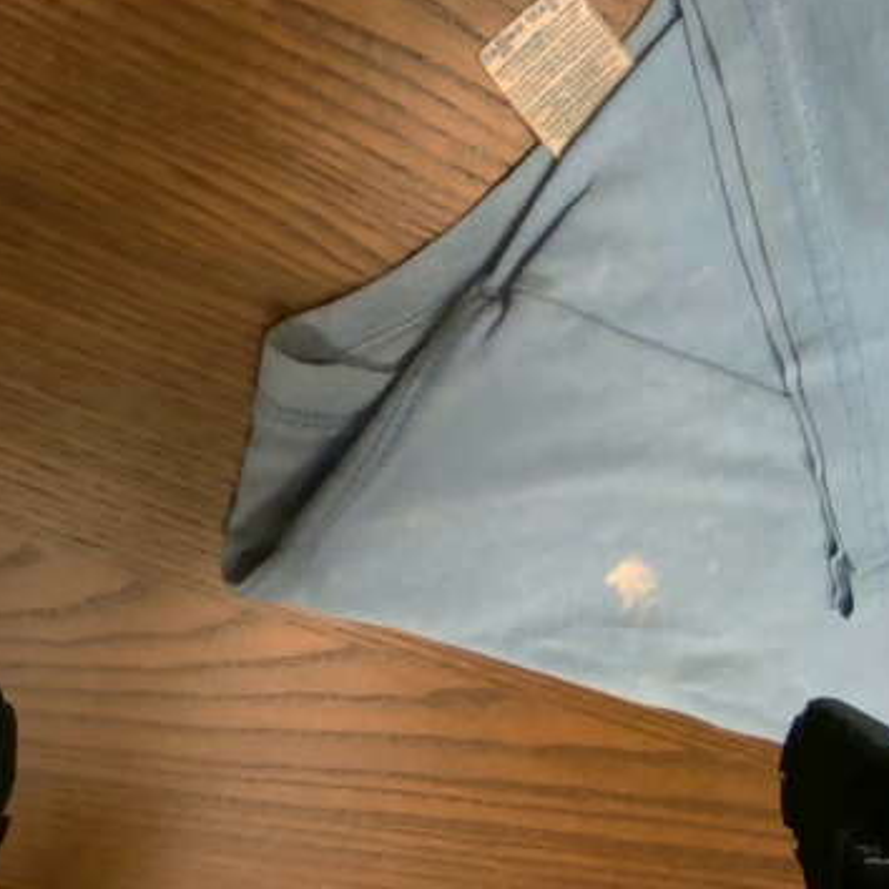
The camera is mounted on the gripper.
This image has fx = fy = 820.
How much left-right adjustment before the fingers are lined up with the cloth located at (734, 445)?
9.0 cm right

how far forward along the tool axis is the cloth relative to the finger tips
12.8 cm

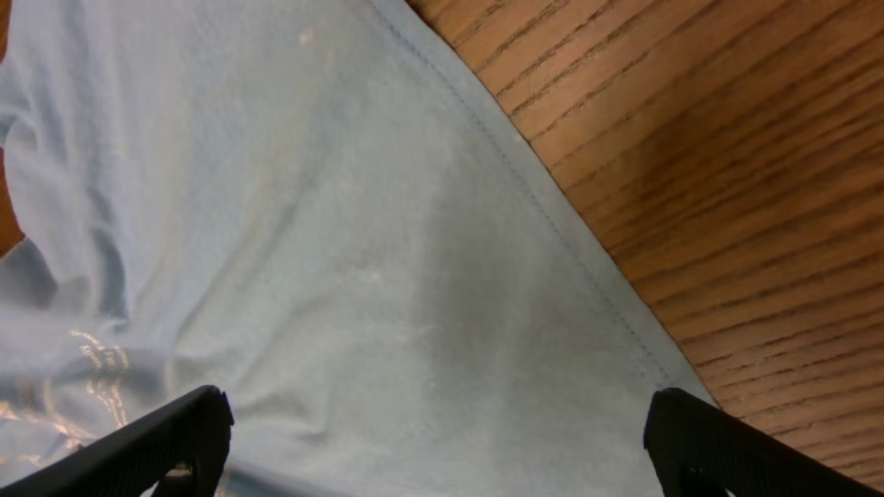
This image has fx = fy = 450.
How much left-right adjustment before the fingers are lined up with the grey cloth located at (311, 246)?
5.6 cm left

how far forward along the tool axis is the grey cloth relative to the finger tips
10.6 cm

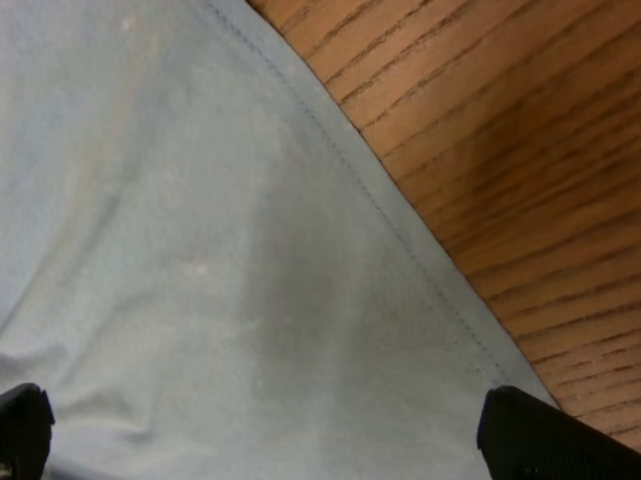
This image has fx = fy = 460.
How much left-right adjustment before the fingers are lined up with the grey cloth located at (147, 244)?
5.0 cm left

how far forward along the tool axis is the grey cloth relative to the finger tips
10.4 cm

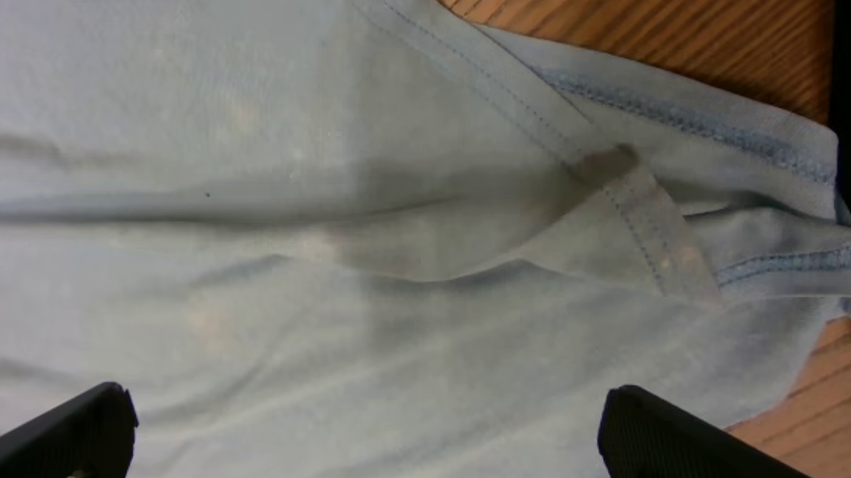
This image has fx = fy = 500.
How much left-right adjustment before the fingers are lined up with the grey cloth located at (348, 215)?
0.8 cm left

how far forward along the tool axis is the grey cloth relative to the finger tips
10.7 cm

